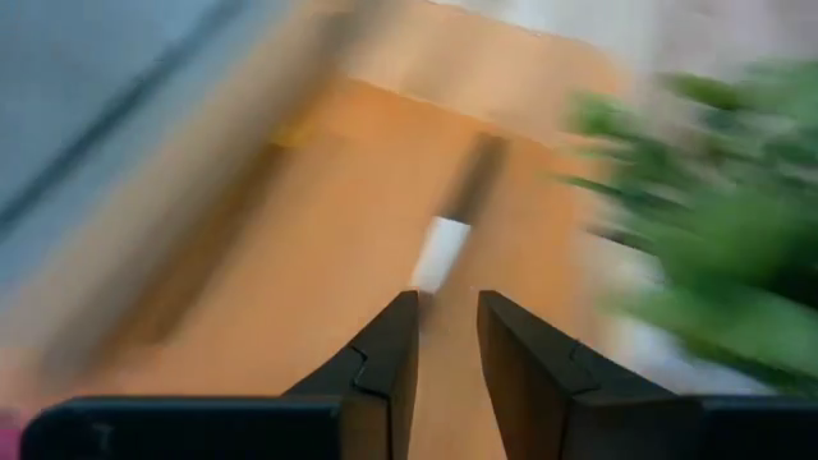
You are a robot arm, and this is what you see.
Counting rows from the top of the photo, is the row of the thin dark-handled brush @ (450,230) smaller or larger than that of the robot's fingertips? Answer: The row number is smaller for the thin dark-handled brush @ (450,230).
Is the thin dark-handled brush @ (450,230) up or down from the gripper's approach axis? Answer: Go down.
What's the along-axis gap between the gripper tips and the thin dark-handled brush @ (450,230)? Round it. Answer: Something like 5 inches.
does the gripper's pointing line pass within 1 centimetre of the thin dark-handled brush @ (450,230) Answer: nope
